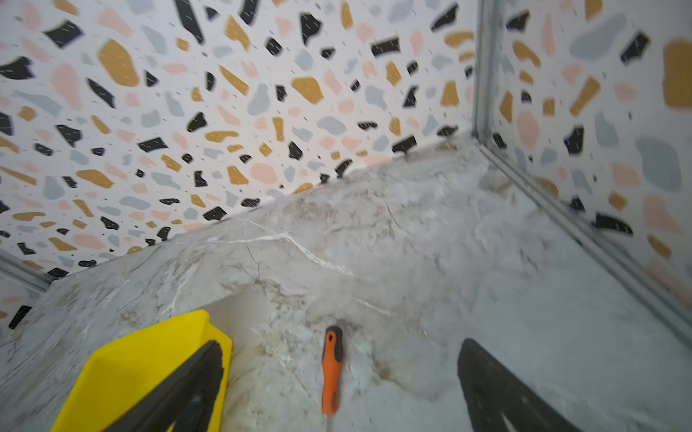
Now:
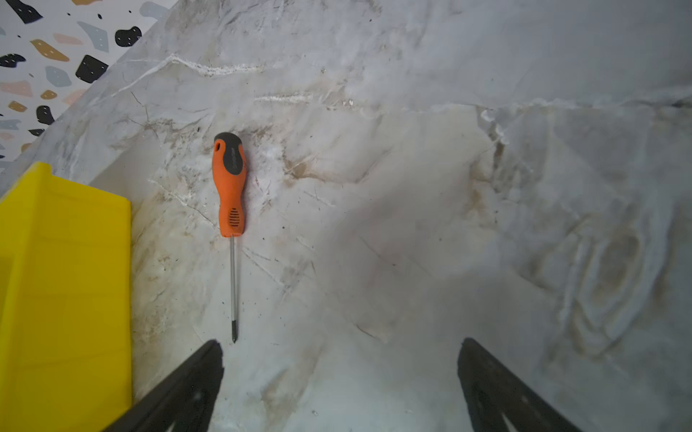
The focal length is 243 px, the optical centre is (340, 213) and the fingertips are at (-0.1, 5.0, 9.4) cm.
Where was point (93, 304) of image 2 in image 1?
out of view
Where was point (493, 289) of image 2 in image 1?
out of view
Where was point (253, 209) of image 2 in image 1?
[344, 393]
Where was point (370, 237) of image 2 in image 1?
out of view
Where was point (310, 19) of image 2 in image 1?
[395, 256]
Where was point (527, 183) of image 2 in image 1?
out of view
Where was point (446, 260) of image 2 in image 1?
out of view
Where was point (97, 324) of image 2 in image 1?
out of view
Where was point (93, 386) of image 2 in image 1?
out of view
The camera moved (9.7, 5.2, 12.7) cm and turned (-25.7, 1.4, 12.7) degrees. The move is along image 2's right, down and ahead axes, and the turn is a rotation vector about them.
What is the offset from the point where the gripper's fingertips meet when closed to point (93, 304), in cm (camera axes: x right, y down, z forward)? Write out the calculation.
Same point in image 1: out of view, so can't triangulate
Estimated depth ~ 20.7 cm
Right of the camera ~ -21.0 cm
Down from the camera ~ 7.2 cm
Offset = (right, down, depth) - fingertips = (-21.0, 7.2, 20.7) - (-0.1, 5.0, 9.4) = (-20.9, 2.2, 11.3) cm
Between the fingers? no
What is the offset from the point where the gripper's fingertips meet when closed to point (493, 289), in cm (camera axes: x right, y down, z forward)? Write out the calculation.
Same point in image 1: out of view, so can't triangulate
Estimated depth ~ 12.3 cm
Right of the camera ~ 7.7 cm
Down from the camera ~ 3.6 cm
Offset = (right, down, depth) - fingertips = (7.7, 3.6, 12.3) - (-0.1, 5.0, 9.4) = (7.8, -1.4, 2.9) cm
Between the fingers? no
